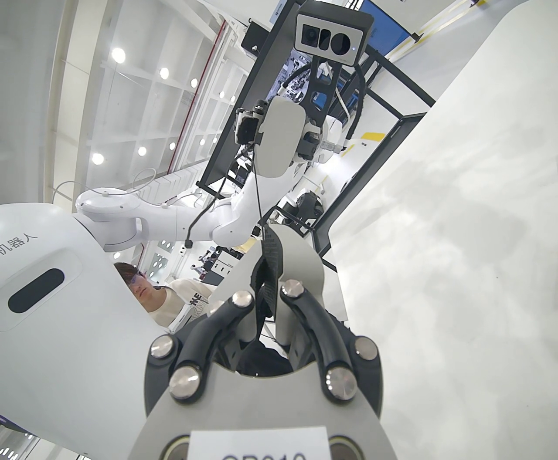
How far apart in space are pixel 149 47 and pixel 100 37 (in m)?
0.88

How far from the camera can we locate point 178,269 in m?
4.18

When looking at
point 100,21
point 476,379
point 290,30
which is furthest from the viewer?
point 100,21

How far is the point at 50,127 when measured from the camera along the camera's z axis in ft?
8.03

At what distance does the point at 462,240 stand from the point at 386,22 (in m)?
2.98

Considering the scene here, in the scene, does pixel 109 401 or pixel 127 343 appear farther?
pixel 127 343

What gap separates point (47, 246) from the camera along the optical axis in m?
0.27

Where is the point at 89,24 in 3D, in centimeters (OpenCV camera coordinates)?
(-193.2, -215.7, 199.2)

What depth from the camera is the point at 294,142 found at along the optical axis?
0.19 meters

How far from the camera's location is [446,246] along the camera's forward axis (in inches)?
9.78

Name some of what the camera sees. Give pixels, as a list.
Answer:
- strap [258, 191]

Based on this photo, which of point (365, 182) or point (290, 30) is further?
point (365, 182)

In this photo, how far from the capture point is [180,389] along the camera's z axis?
0.178 feet

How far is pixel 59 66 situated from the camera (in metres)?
2.13

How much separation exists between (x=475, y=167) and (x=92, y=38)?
345.4cm

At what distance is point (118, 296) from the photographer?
13.16 inches

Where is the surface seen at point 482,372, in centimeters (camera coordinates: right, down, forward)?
(16.9, 11.6, 15.7)

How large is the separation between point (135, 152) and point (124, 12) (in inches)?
81.92
